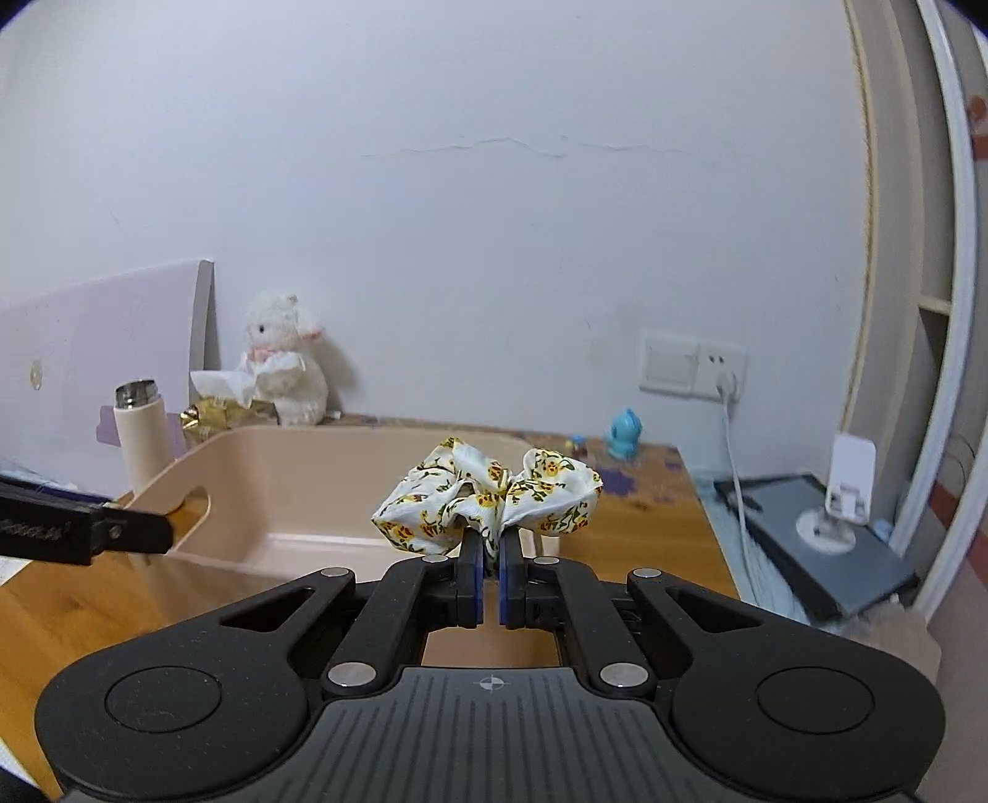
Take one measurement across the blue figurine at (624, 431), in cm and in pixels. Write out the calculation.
Real size ≈ 7.5 cm
Endpoints: (617, 459), (630, 409)
Size in the image = √((630 - 617)² + (459 - 409)²) = 52 px
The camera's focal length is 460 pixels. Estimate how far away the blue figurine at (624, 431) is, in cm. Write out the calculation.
Distance from the camera = focal length × real size / size in the image = 460 × 7.5 / 52 = 66.3 cm
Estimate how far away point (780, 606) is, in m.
0.439
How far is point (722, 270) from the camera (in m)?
0.601
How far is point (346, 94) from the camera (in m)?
0.588
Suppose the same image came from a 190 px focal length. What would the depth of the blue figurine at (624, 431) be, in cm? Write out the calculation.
Distance from the camera = focal length × real size / size in the image = 190 × 7.5 / 52 = 27.4 cm
